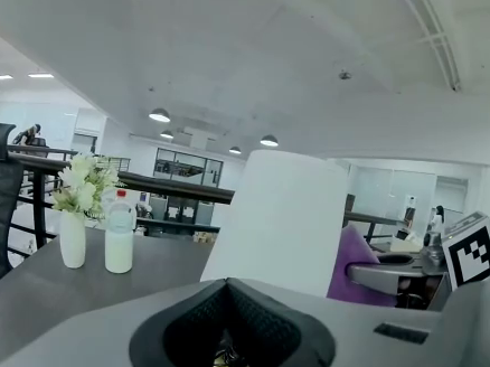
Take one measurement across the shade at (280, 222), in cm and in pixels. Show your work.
Actual size ≈ 11.5 cm
Edge pixels: (227, 211), (339, 235)
Size in pixels = √((339 − 227)² + (235 − 211)²) = 115 px
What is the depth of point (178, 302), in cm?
7.5
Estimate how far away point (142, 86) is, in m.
3.627
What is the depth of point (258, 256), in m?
0.147
